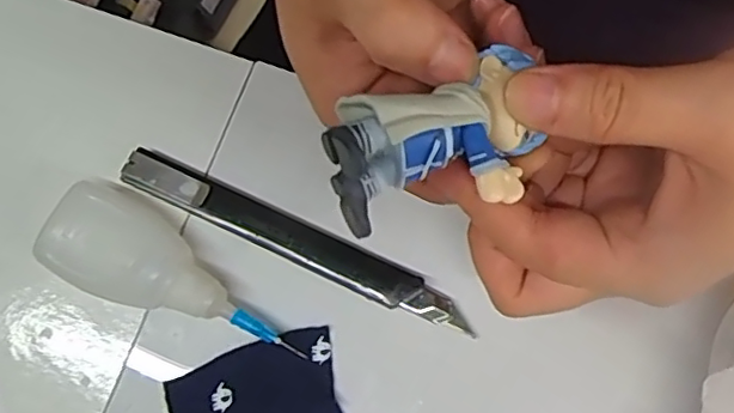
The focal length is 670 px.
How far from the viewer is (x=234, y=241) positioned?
26.2 centimetres

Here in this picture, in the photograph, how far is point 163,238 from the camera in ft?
0.814

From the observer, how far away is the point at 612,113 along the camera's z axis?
0.147 meters

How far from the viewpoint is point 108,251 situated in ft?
0.810

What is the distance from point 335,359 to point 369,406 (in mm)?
21

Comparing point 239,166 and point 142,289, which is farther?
point 239,166

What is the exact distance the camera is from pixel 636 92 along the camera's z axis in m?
0.145

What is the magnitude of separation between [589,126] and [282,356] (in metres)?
0.151

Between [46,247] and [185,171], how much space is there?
0.180 ft

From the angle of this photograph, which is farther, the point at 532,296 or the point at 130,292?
the point at 130,292

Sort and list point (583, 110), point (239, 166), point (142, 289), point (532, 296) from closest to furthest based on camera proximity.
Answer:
point (583, 110), point (532, 296), point (142, 289), point (239, 166)

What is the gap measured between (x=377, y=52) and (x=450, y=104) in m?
0.024

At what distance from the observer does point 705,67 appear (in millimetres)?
139

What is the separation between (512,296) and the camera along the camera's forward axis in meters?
0.189

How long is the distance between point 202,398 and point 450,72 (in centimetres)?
15.6

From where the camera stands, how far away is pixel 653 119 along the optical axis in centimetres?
14.3

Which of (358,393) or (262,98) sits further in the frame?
(262,98)

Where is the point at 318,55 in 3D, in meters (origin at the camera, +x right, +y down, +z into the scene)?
(-0.013, -0.042, 0.191)

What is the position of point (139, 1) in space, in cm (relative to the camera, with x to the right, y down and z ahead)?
(-29.3, -26.6, 91.1)

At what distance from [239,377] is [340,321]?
0.042 meters

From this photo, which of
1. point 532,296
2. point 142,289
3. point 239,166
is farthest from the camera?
point 239,166

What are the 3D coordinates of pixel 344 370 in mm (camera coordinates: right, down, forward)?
(-8, 61, 250)

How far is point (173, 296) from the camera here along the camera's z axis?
243 mm
